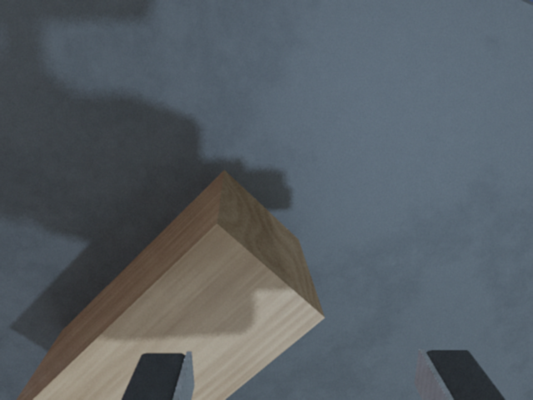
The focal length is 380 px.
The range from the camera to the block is 135 millimetres.
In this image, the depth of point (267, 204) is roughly 195 millimetres.
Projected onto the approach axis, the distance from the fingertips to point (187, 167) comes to 98 millimetres.
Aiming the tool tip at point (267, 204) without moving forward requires 9 millimetres to the left and 13 millimetres up.
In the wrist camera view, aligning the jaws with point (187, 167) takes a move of 49 millimetres to the left and 33 millimetres up.
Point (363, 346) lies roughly 145 millimetres from the fingertips.
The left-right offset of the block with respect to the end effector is 37 millimetres to the left.
